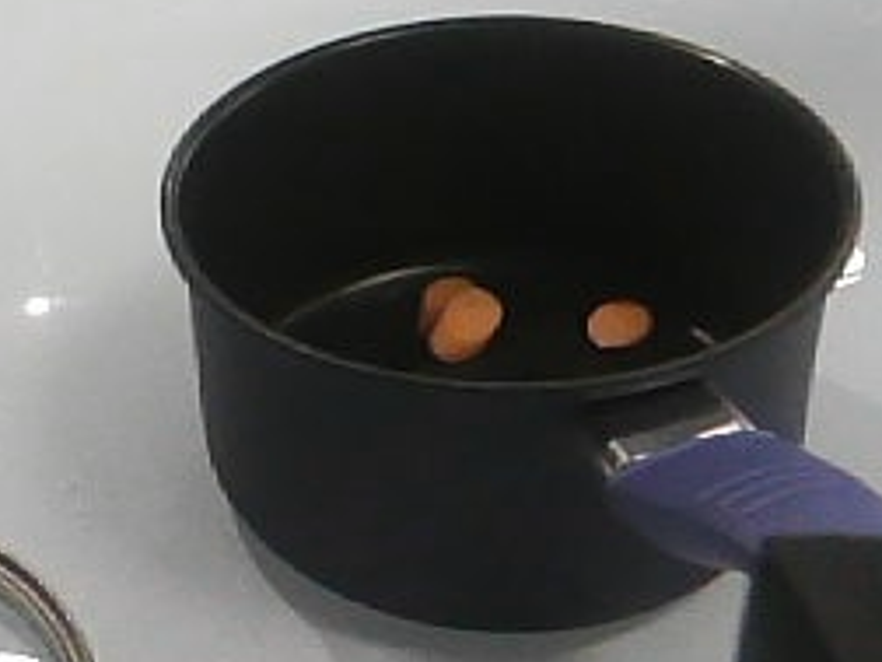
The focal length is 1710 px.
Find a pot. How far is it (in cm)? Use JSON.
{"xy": [554, 478], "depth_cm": 37.4}
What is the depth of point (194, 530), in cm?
45.9
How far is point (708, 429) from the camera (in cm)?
35.7
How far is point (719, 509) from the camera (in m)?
0.33
